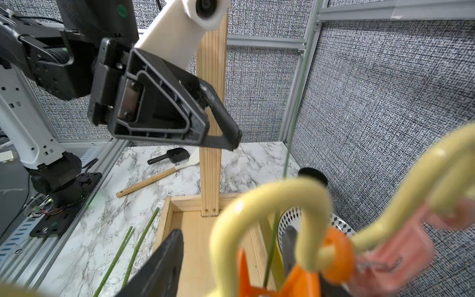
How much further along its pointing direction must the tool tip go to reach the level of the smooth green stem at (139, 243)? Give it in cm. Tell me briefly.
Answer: Around 19.5 centimetres to go.
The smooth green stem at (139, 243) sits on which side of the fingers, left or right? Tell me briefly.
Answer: Left for the smooth green stem at (139, 243).
